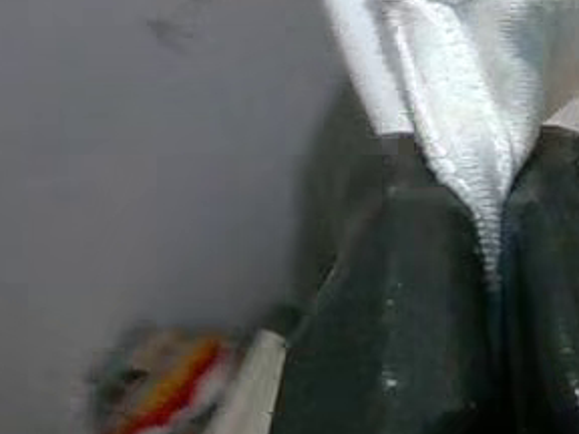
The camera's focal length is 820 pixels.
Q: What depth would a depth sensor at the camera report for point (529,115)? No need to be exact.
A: 8cm
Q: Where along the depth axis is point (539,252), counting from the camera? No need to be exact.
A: 7cm
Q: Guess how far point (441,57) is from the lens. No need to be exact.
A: 9cm
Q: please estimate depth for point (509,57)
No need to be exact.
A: 9cm
